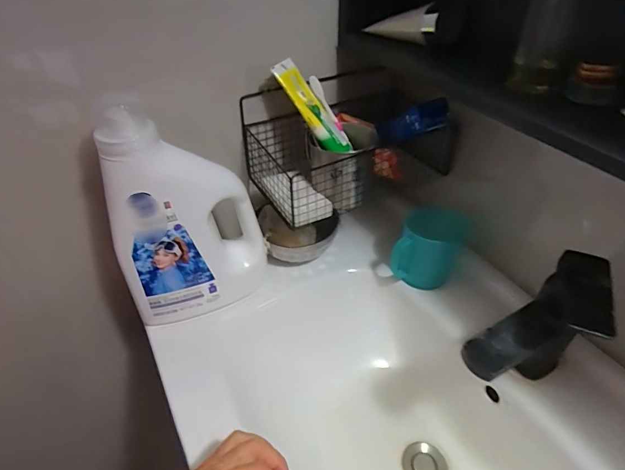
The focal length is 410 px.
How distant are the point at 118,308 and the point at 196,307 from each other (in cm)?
21.5

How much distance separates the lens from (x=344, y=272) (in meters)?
0.64

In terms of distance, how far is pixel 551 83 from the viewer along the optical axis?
0.40 metres

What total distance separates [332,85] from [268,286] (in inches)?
12.77

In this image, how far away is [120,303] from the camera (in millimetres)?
685

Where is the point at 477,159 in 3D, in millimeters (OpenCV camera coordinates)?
(294, -135, 727)

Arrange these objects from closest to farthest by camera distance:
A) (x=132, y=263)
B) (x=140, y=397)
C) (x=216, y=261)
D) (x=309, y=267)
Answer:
1. (x=132, y=263)
2. (x=216, y=261)
3. (x=309, y=267)
4. (x=140, y=397)

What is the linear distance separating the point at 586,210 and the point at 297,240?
52.8 cm

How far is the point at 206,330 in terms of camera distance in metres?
0.58

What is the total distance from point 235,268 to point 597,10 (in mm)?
483

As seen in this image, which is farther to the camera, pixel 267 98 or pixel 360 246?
pixel 360 246

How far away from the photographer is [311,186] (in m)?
0.51

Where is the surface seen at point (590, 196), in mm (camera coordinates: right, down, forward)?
(493, -68, 724)

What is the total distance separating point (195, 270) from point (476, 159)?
0.52 m

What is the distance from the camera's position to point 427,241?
55.8 cm

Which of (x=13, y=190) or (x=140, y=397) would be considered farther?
(x=140, y=397)

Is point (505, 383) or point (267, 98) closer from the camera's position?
point (505, 383)

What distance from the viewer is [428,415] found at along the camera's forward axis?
22.43 inches

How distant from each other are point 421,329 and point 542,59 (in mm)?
375

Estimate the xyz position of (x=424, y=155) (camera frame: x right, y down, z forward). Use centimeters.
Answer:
(16.9, -11.9, 61.5)

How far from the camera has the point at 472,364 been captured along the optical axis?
0.41 m

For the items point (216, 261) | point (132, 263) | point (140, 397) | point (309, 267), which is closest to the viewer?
point (132, 263)

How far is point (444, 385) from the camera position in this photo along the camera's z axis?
1.872ft
